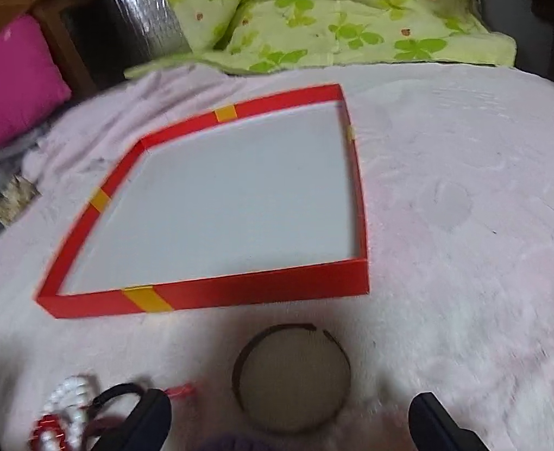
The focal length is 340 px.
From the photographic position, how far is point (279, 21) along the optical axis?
25.94 inches

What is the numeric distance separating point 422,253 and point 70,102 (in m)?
0.924

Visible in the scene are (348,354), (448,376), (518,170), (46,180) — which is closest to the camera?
(448,376)

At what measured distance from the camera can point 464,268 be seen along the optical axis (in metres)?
0.178

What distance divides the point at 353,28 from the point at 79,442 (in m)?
0.751

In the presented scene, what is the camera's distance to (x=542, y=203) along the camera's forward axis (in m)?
0.201

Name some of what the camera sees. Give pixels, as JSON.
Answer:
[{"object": "metal bangle", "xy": [290, 384]}]

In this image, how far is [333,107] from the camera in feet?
1.172

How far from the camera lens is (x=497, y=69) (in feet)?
1.420

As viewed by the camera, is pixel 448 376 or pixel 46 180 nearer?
pixel 448 376

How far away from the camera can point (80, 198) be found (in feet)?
1.403

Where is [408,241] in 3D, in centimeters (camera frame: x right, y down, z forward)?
(8.4, 0.8, 20.2)

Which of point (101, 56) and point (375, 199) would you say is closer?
point (375, 199)

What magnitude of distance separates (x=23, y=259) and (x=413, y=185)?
0.475 metres

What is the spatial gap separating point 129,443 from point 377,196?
22.0cm

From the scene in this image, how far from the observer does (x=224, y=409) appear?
0.152 m

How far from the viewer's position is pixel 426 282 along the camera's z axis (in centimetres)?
17.8

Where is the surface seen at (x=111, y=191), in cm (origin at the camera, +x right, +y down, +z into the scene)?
(-18.9, -4.8, 35.2)
